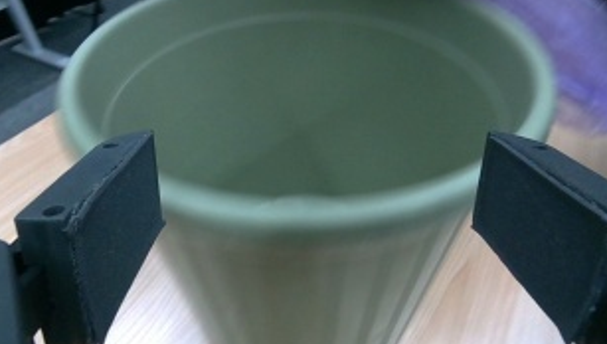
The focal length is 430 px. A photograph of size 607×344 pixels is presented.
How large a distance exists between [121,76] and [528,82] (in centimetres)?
20.4

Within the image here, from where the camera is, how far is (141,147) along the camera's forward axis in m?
0.090

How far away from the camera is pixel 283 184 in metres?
0.339

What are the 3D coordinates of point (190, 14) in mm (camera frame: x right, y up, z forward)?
(-72, 100, 265)

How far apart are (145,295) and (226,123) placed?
14.6cm

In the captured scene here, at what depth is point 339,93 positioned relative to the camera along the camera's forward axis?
1.007 feet

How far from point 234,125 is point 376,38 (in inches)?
4.56

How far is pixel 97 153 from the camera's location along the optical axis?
88 mm

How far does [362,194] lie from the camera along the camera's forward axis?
328 millimetres

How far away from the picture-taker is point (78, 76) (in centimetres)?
19.4

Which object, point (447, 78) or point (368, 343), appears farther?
point (447, 78)

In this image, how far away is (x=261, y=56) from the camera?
0.300m

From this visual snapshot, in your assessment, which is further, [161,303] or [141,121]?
[161,303]

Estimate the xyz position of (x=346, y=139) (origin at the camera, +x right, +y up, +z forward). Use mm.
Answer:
(31, 24, 318)

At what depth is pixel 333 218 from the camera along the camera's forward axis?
142mm

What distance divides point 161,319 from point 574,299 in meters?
0.291

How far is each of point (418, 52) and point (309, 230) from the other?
0.171 metres

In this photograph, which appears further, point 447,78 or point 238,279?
point 447,78

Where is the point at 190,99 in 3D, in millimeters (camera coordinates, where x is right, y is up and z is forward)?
(-76, 48, 282)

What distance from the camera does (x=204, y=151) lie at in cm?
29.8

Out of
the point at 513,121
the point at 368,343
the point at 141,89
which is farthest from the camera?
the point at 141,89

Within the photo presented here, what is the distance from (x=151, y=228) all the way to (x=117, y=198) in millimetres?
19

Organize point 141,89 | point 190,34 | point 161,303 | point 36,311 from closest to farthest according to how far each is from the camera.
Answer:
point 36,311
point 141,89
point 190,34
point 161,303
